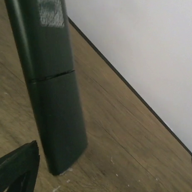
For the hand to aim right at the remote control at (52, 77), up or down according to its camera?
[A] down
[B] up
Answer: B
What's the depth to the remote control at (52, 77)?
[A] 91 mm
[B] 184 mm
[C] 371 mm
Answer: A
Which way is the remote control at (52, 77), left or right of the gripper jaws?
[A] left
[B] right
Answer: A
